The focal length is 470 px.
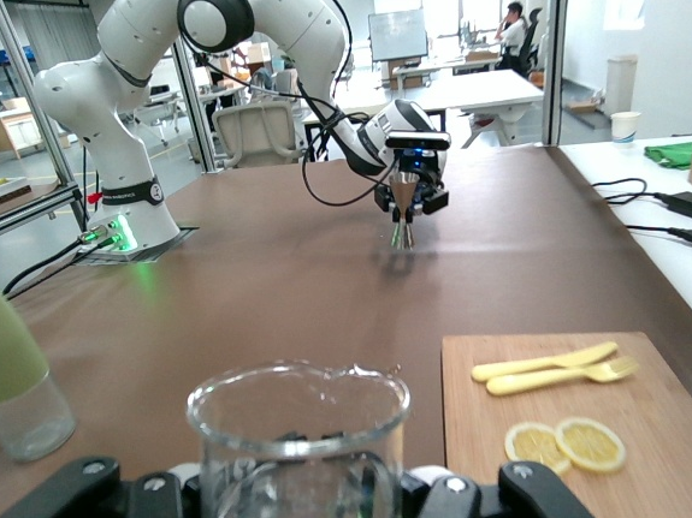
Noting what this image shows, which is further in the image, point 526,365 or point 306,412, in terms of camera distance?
point 526,365

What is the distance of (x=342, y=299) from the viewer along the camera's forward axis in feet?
2.434

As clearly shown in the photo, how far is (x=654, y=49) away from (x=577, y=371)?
3.013m

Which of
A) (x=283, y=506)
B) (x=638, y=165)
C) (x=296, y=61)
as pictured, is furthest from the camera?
(x=638, y=165)

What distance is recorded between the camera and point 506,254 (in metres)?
0.812

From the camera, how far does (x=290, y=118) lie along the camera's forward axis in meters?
2.552

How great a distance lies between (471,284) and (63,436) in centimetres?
58.4

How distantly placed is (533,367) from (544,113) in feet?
3.703

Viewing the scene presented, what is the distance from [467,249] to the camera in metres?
0.848

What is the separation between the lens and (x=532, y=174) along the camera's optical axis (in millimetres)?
1194

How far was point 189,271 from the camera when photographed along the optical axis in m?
0.925

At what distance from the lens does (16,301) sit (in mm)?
900

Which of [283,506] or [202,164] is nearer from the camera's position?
[283,506]

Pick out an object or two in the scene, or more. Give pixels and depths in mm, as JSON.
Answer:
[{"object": "cup", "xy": [297, 457], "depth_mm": 107}]

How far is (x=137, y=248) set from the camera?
1.031 metres

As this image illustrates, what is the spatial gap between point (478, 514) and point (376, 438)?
2.9cm

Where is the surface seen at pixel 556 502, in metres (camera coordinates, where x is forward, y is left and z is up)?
(0.103, -0.048, -0.055)

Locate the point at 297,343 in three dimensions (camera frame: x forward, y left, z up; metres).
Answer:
(0.650, 0.067, -0.118)
